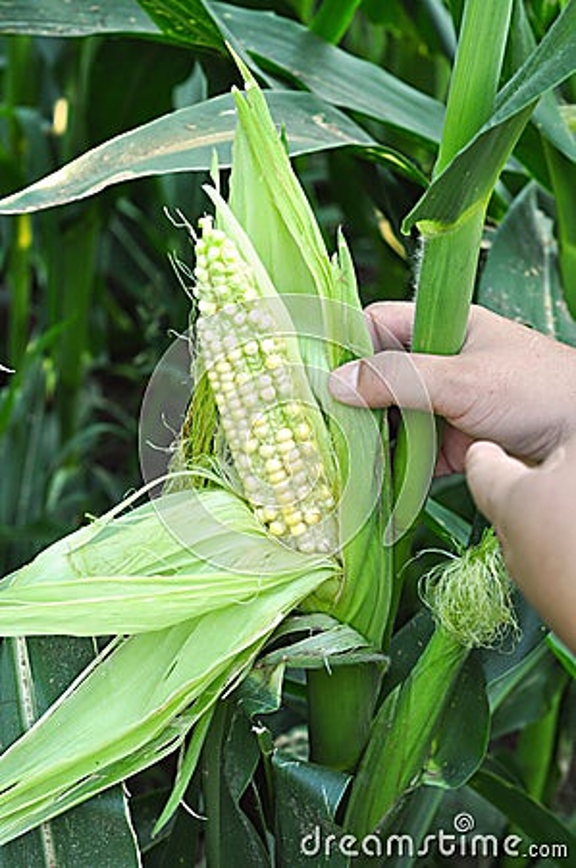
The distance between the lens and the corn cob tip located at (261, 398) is 84.6 centimetres.
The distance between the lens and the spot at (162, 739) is 84.5 centimetres.
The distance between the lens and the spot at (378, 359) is 84.9 centimetres.
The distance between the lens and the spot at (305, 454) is 85.7 centimetres.
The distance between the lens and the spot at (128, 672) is 84.9 centimetres.
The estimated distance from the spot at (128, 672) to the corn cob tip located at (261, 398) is 13.5 centimetres.
